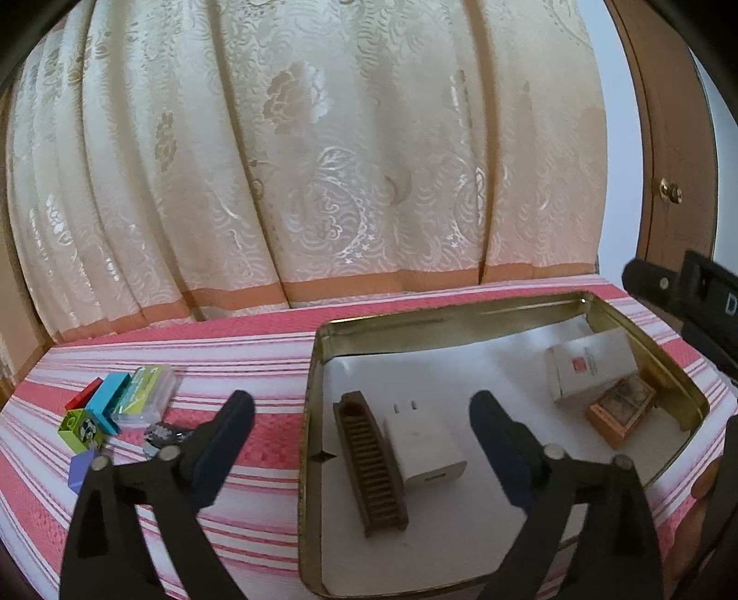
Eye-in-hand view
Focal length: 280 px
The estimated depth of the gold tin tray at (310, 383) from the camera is 168 millimetres.
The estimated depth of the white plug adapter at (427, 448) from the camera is 143 millimetres.
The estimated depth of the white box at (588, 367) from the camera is 154 millimetres.
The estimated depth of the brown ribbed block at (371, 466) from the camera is 140 millimetres.
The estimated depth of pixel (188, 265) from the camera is 346 millimetres.
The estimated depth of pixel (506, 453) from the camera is 74 millimetres.
